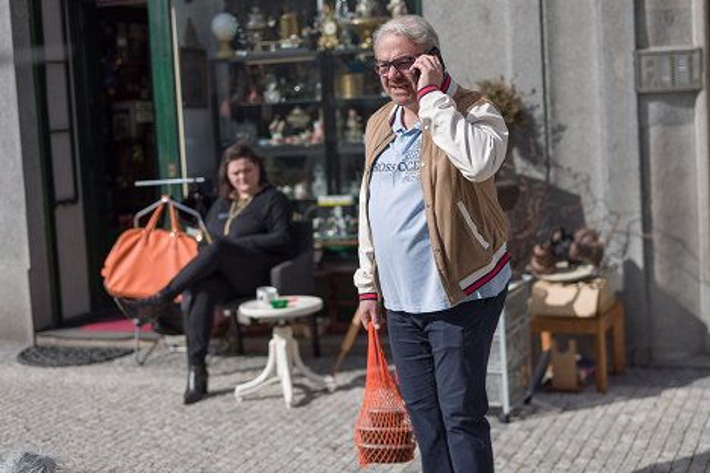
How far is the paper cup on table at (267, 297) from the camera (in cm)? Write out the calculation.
Endpoints: (256, 296), (279, 296)
Actual span ≈ 13.4 cm
Apparent span = 279 - 256 = 23 px
Focal length ≈ 2090 px
Distance = focal length * actual span / apparent span = 2090 * 13.4 / 23 = 1217.7 cm
